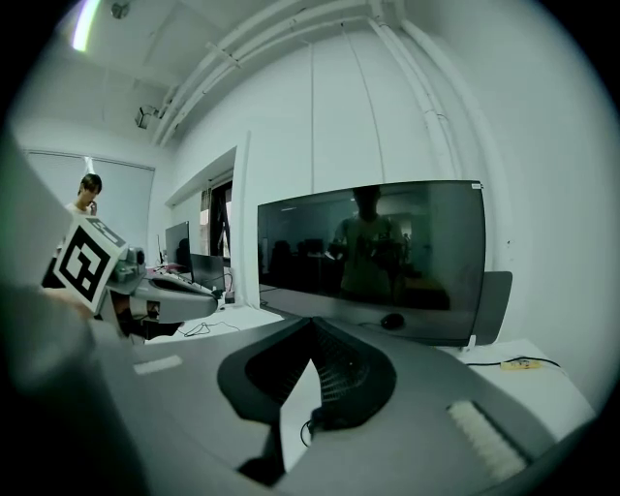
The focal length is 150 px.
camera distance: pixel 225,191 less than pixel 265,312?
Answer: no
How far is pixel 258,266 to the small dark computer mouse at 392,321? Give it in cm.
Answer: 42.5
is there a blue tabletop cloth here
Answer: no
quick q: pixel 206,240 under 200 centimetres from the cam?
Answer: yes
